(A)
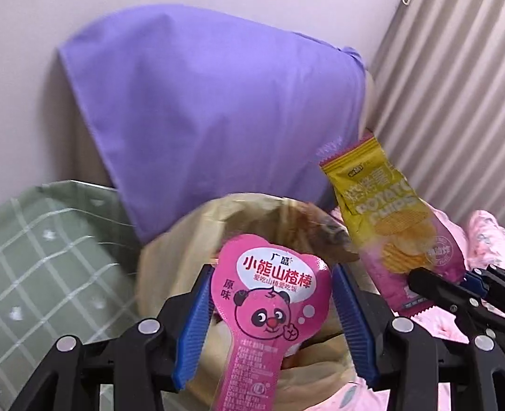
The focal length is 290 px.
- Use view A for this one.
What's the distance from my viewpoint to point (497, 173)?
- 146.9 cm
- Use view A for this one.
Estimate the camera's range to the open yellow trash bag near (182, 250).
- 26.7 cm
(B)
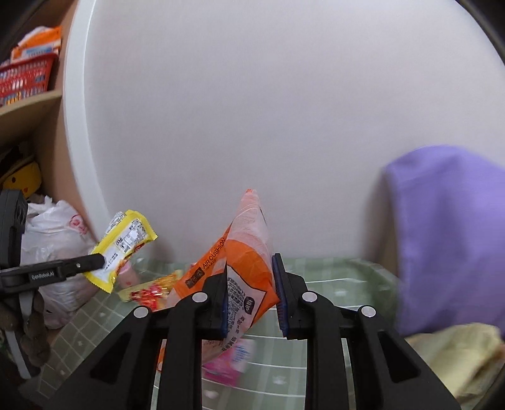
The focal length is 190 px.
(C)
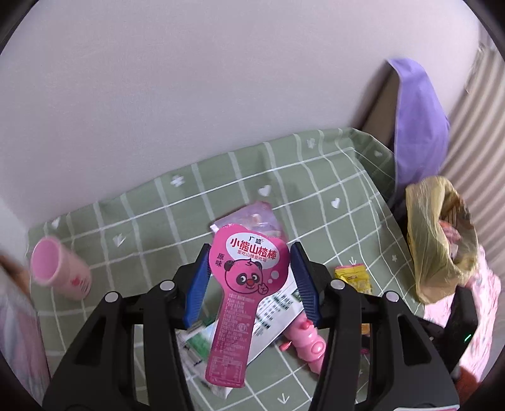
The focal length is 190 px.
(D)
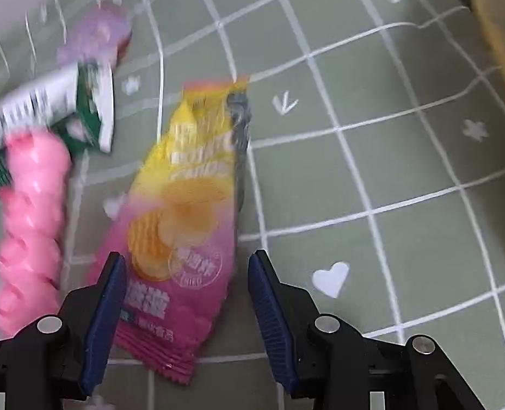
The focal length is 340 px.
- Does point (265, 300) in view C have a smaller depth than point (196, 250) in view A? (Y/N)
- Y
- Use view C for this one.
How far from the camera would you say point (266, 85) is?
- 19.4 cm
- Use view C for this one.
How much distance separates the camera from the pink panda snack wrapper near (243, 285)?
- 10.0 cm
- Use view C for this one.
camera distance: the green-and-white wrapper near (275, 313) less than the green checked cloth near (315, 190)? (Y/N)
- Y
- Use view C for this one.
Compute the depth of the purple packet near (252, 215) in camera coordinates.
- 24.6 cm
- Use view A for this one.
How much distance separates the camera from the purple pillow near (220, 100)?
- 33.7 cm
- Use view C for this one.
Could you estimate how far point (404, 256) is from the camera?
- 27.0 cm
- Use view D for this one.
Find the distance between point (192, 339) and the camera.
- 11.4 cm
